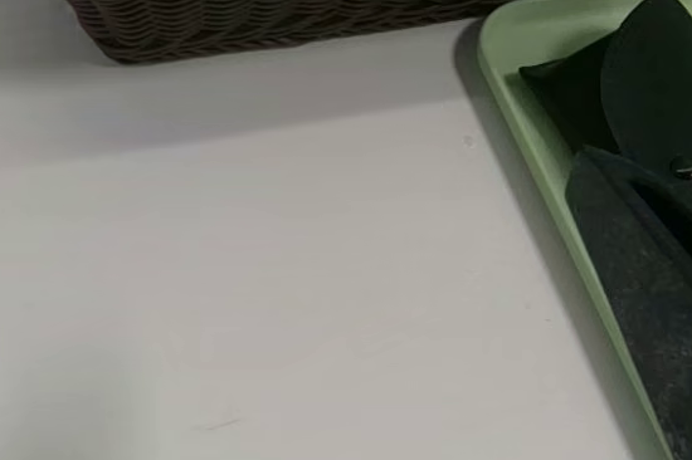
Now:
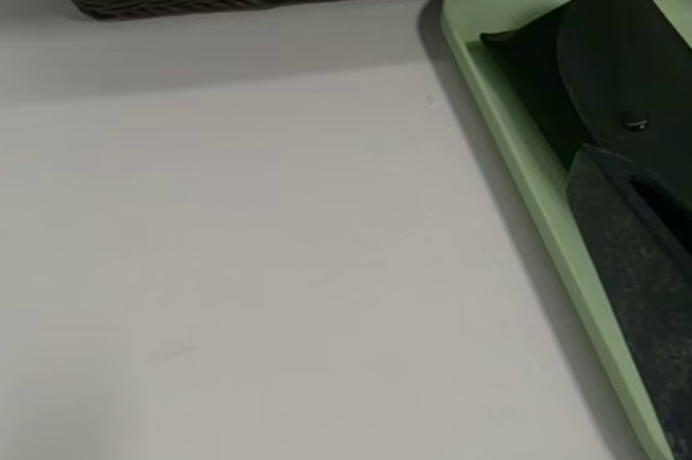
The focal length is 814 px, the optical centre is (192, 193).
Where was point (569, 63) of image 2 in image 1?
[612, 100]
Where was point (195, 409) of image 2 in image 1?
out of view
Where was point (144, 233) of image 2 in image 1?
[180, 296]
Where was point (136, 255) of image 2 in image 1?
[173, 321]
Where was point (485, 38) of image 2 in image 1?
[524, 72]
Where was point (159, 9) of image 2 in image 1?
[186, 52]
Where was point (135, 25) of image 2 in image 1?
[162, 69]
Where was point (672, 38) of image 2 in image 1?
out of view
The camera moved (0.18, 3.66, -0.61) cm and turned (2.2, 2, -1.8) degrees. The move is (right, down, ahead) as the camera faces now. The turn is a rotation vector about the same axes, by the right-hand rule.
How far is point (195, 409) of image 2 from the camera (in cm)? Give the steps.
Match in image 1: out of view, so can't triangulate
Estimated depth ≈ 28.2 cm
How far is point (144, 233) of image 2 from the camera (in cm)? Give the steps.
Match in image 1: (180, 296)
Lens distortion: small
With the camera's turn undone = (180, 296) rotated by (-2.2, -2, 1.8) degrees = (148, 327)
Parallax in y = 327 - 233 = 94 px
Pixels from centre = 327 - 193 = 134 px
Depth = (focal length × move down - pixels from centre × move ahead) / parallax = (814 × 3.66 - 134 × (-0.61)) / 94 = (2979.24 - (-81.74)) / 94 = 3060.98 / 94 = 32.6 cm
